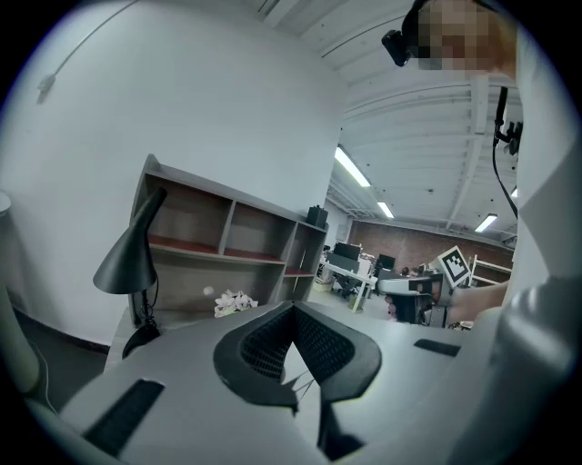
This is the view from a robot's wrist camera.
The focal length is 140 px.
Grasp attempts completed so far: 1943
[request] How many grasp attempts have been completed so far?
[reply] So far, 1943 grasp attempts have been completed.
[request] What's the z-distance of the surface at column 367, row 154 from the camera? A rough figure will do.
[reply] Somewhere near 2.08 m.
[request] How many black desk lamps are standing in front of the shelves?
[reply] One lamp
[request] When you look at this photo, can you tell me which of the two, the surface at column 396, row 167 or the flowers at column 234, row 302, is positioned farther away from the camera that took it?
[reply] That's the surface at column 396, row 167.
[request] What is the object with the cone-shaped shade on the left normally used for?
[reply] It is normally used to light up a desk or work area.
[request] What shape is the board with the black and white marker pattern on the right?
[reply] Square
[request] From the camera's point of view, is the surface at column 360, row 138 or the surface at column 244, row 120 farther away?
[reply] The surface at column 360, row 138 is farther.
